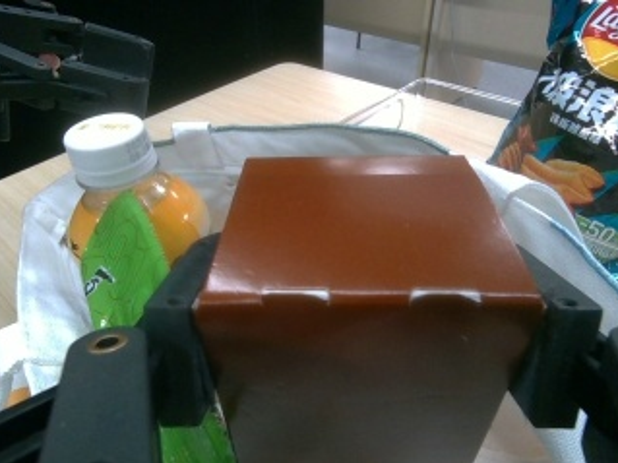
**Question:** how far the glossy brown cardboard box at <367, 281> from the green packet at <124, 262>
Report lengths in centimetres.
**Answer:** 10.2 cm

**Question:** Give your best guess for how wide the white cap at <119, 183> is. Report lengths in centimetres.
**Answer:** roughly 2.9 cm

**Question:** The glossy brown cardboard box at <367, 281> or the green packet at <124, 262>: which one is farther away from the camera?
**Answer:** That's the green packet.

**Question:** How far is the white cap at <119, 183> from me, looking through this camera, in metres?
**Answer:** Somewhere near 0.157 m.

